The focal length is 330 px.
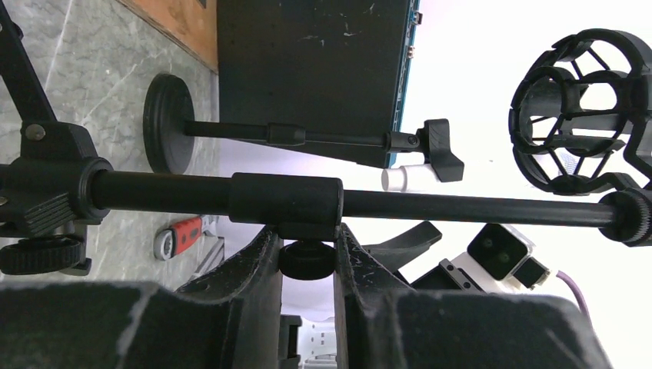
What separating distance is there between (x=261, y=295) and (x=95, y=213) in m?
0.08

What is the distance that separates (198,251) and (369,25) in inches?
16.03

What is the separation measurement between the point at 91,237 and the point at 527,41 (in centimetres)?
82.6

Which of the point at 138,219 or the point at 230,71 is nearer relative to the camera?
the point at 138,219

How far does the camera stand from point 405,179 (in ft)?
1.18

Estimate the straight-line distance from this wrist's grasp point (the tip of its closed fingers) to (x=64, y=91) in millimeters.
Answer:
176

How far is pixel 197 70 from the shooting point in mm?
461

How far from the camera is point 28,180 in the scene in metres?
0.11

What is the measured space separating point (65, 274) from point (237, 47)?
0.39 metres

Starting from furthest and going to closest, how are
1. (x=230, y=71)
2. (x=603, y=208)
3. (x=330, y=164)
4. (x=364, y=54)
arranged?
1. (x=330, y=164)
2. (x=230, y=71)
3. (x=364, y=54)
4. (x=603, y=208)

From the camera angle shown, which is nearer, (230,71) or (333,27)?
(333,27)

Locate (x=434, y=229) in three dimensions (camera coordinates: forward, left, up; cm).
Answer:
(30.1, -10.0, -3.9)

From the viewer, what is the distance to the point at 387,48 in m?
0.41

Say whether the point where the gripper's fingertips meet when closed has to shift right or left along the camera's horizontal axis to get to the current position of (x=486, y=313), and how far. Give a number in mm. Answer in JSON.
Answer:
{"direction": "right", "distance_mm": 22}

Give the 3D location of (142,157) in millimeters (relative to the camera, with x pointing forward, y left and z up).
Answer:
(308, 171, 28)

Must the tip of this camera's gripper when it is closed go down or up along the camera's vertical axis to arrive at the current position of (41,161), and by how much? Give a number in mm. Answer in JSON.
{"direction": "up", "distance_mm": 26}

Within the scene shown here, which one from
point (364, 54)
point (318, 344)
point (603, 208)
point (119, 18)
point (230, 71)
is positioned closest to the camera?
point (603, 208)

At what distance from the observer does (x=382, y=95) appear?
42.6cm

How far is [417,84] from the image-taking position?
27.14 inches

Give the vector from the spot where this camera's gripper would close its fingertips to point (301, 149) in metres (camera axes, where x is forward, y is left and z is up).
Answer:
(0.349, 0.029, 0.073)

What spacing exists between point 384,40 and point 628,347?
94.7 centimetres

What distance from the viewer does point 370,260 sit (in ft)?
0.32

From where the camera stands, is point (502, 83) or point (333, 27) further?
point (502, 83)

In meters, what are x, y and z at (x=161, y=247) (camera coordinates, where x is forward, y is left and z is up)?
(0.343, 0.170, -0.064)

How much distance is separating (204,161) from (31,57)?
14.03 inches

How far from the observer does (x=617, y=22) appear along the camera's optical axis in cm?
70.3

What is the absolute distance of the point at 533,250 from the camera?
0.28 metres
